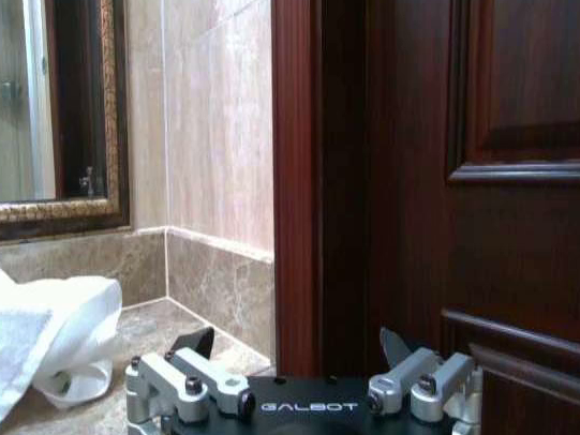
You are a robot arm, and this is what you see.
the depth at pixel column 203, row 136, in m?
0.664
Relative to the camera, is pixel column 368, row 341 nearer than pixel column 481, row 106?
No
How much further from the camera does pixel column 131, row 197 appear to be than pixel column 318, row 86, in m?
0.278
Give me the range from the camera to pixel column 577, row 308. In m, please.
0.351
Say the depth of pixel column 524, row 19. In m, please.
0.376
In three-dimensional space, how far apart are pixel column 481, row 106 and pixel column 577, row 308, in m?
0.184
